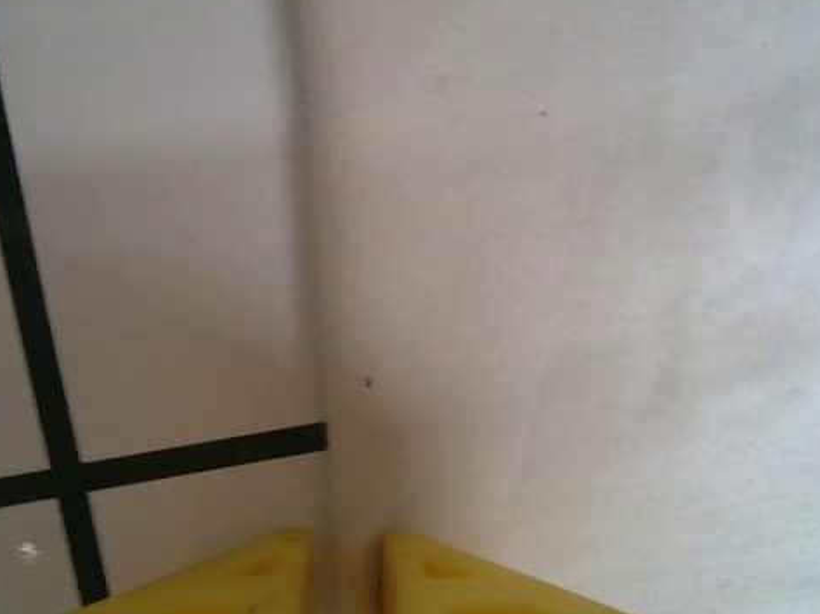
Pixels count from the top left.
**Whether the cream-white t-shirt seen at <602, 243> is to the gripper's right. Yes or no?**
Yes

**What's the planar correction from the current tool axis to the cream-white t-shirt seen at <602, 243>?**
3.3 centimetres right, then 4.1 centimetres up

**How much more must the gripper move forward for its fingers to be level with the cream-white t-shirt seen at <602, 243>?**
1.6 centimetres

